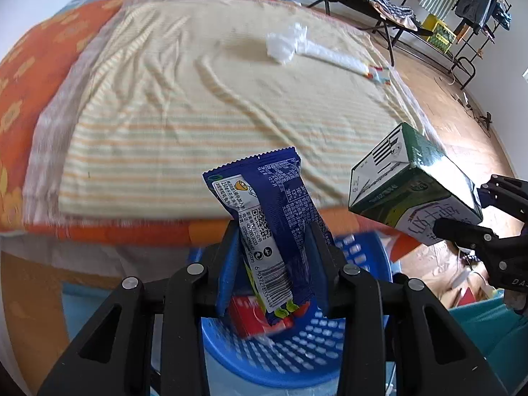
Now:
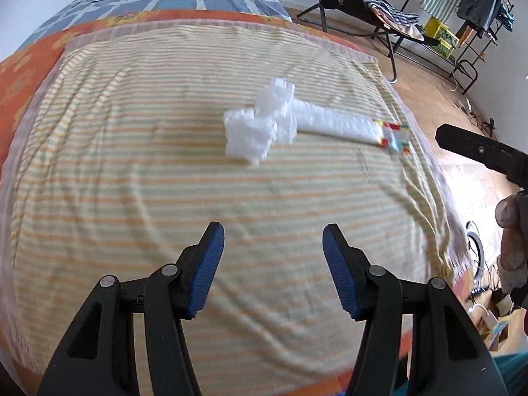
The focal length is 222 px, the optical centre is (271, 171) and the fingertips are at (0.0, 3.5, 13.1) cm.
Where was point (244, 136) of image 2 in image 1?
[279, 44]
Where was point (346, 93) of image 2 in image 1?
[342, 47]
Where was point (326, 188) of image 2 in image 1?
[330, 86]
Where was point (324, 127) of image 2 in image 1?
[327, 56]
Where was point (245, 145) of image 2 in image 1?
[279, 49]
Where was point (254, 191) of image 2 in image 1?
[284, 76]
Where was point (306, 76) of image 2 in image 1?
[314, 34]
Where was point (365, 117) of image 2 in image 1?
[355, 59]
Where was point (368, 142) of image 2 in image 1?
[358, 72]
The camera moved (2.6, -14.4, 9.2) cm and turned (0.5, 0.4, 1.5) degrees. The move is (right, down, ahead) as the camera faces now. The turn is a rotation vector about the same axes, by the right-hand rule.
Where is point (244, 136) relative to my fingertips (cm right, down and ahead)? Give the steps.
In image 1: (279, 44)
Lens distortion: too large to triangulate
Depth by eye ≈ 18.0 cm
Right of the camera = (x - centre x) × depth / focal length = (244 - 271) × 18.0 / 222 = -2.2 cm
Down from the camera = (y - centre y) × depth / focal length = (136 - 171) × 18.0 / 222 = -2.8 cm
From the fingertips = (right, down, depth) - fingertips = (-2.2, -2.8, 18.0) - (0.0, 3.5, 13.1) = (-2.2, -6.3, 4.9) cm
Between the fingers? no
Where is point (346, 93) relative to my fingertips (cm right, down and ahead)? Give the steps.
In image 1: (342, 47)
Lens distortion: too large to triangulate
Depth by eye ≈ 30.5 cm
Right of the camera ≈ 11.2 cm
Down from the camera ≈ -11.7 cm
From the fingertips = (right, down, depth) - fingertips = (11.2, -11.7, 30.5) - (0.0, 3.5, 13.1) = (11.2, -15.2, 17.4) cm
Between the fingers? no
